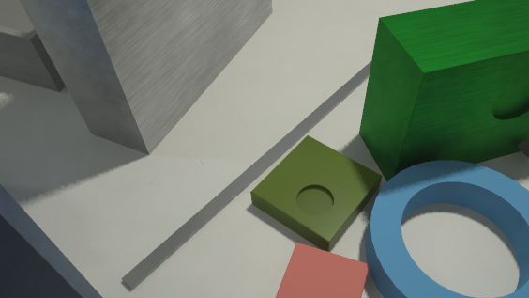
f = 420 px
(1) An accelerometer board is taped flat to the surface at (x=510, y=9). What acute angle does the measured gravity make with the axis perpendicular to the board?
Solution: 0°
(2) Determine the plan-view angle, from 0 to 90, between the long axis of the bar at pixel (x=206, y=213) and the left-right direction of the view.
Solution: 48°
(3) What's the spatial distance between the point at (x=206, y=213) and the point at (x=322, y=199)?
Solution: 0.075 metres
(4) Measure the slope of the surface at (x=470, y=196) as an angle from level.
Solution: 90°
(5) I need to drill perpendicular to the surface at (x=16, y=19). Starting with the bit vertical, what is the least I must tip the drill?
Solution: 0°
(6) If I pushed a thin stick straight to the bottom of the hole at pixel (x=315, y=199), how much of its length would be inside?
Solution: 0.003 metres
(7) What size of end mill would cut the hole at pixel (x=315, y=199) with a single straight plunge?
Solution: 0.024 metres
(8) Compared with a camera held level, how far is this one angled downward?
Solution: 48°
